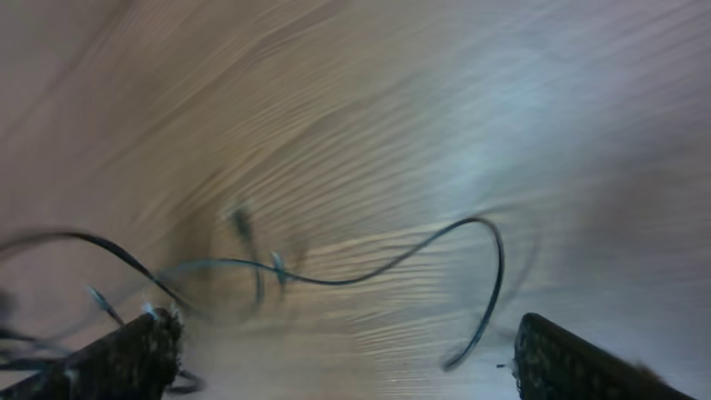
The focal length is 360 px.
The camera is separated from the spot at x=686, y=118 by 9 in.
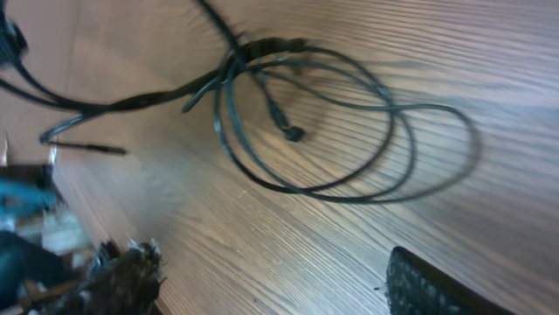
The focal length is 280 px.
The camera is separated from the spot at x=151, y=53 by 20 in.
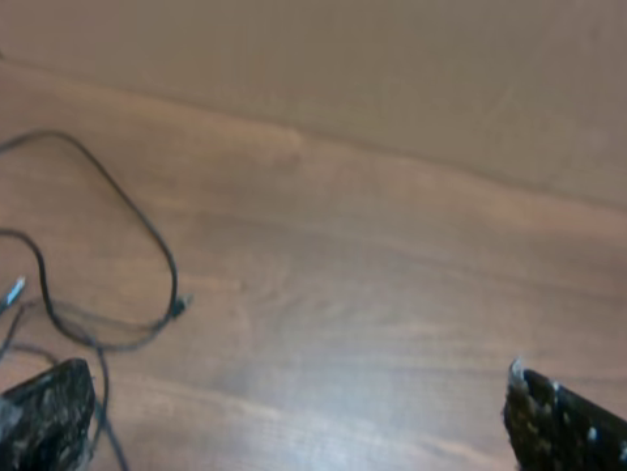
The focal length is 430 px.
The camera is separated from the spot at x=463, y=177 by 24 in.
